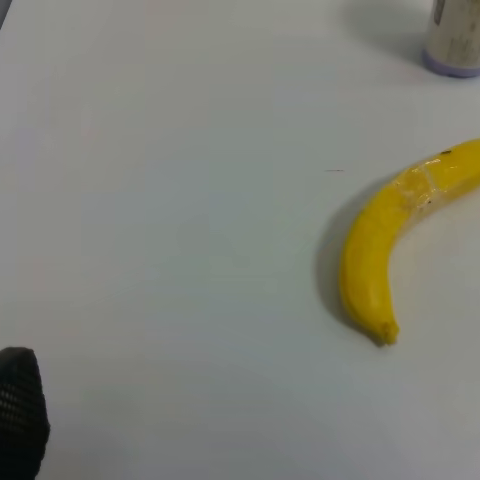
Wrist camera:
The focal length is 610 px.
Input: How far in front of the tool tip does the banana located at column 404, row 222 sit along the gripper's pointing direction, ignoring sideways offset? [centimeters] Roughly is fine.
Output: approx. 27cm
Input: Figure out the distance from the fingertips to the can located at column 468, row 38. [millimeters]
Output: approx. 407mm
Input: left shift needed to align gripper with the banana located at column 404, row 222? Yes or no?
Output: no
